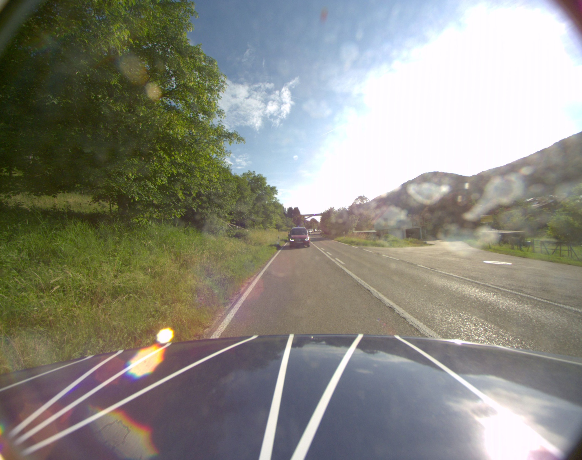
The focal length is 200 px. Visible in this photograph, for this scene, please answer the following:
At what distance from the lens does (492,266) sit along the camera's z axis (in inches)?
347

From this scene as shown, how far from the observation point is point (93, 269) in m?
5.07

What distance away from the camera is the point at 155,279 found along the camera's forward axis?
6.14 m

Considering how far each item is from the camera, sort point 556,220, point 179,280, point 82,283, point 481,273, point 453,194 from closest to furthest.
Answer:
point 82,283
point 179,280
point 481,273
point 556,220
point 453,194

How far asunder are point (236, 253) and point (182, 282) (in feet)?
18.7

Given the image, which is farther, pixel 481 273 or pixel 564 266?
pixel 564 266

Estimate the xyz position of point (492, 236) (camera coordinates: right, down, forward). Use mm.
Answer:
(25917, 559, 26471)

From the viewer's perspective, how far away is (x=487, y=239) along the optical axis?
2600cm

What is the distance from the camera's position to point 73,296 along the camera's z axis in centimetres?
408

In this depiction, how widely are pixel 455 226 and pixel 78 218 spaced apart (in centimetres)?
5455

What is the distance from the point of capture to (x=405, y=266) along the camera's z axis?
26.9ft

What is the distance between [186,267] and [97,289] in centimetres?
308

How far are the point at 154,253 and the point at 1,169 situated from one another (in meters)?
4.44

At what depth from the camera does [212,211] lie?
1398 cm

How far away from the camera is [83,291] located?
14.1ft

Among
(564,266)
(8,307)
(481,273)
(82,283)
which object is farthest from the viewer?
(564,266)

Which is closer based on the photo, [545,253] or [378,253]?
[378,253]

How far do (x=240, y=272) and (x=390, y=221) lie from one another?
4907cm

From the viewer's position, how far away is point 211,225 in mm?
13782

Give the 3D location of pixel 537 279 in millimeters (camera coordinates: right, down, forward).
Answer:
(7573, 1468, 6297)

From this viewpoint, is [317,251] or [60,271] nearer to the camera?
[60,271]

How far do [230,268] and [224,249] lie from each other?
11.4ft

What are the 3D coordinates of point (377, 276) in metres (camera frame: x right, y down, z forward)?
(2.86, 1.47, 6.87)
